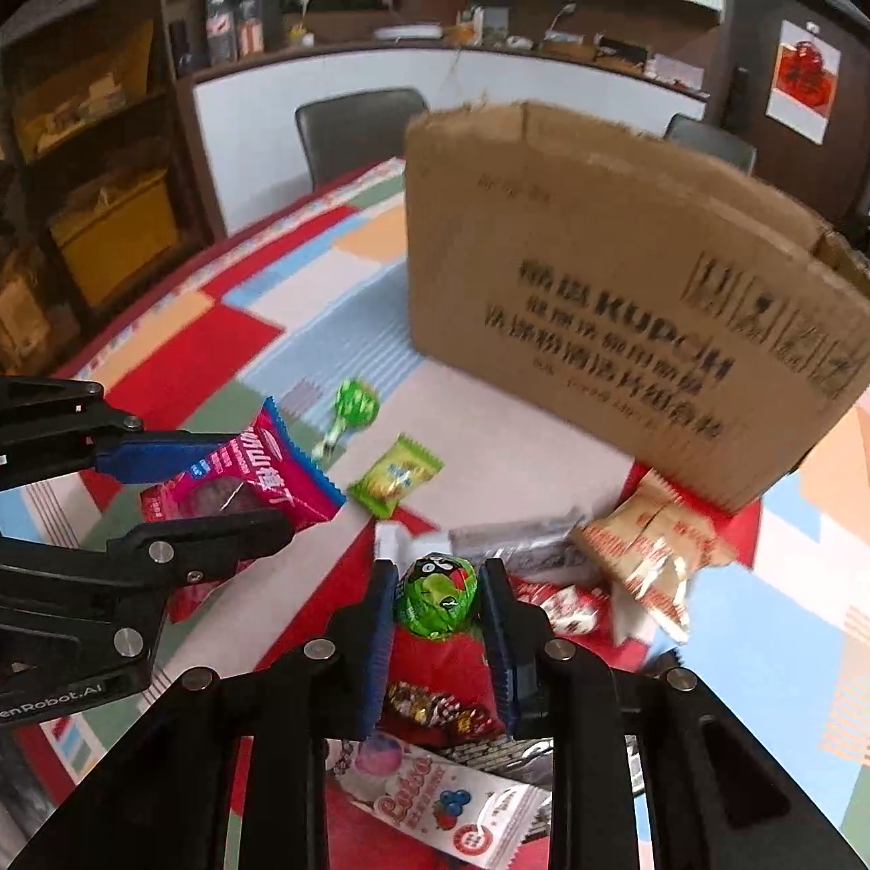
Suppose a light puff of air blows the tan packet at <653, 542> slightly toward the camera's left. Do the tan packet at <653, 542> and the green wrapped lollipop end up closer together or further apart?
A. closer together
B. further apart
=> A.
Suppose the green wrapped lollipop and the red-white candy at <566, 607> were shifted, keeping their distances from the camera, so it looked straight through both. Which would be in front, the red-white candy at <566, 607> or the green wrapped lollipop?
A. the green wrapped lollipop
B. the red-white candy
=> A.
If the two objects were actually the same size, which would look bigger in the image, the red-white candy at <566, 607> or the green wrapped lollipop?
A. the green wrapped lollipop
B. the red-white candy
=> A.
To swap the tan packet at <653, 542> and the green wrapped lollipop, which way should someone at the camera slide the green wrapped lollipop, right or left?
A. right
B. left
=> A.
